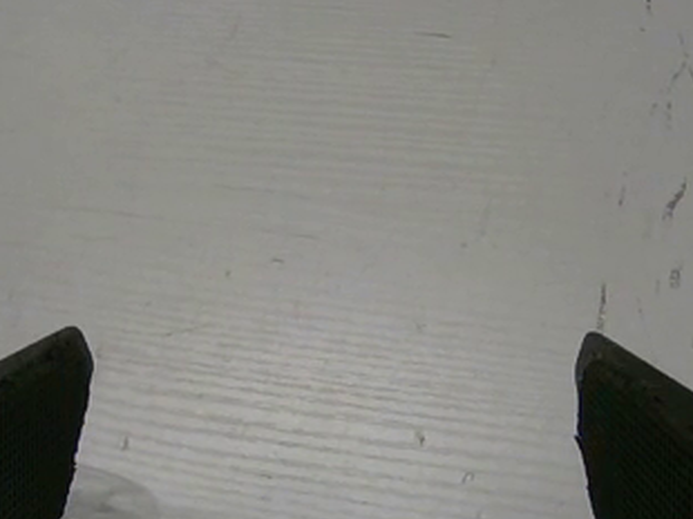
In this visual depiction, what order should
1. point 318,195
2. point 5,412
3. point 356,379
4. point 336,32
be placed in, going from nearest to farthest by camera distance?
point 5,412, point 356,379, point 318,195, point 336,32

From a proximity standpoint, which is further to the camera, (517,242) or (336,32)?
(336,32)

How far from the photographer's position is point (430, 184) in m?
0.27

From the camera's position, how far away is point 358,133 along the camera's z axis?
0.28 meters

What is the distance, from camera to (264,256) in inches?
10.47

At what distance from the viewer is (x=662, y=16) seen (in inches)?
11.76

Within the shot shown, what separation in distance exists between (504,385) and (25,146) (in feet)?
0.56

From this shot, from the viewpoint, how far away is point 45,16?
1.026 ft

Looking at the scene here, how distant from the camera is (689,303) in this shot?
9.92 inches

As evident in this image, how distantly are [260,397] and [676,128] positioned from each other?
0.16 m

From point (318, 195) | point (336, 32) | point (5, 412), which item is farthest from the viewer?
point (336, 32)

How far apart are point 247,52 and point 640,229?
0.14 meters

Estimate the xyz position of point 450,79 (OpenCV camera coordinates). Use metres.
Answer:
(0.035, -0.060, 0.291)

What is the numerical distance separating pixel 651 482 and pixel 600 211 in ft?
0.56

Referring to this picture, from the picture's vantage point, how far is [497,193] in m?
0.27

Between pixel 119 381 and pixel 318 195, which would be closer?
pixel 119 381

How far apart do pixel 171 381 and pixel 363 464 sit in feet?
0.20

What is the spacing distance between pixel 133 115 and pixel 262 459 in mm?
125

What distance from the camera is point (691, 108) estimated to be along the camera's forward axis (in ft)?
0.92

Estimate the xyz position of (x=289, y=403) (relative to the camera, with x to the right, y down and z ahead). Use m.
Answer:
(-0.016, 0.040, 0.245)

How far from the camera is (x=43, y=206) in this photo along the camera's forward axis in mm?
278

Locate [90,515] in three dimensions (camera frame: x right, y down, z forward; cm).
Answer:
(-6.8, 6.8, 23.4)

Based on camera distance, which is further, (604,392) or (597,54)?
(597,54)
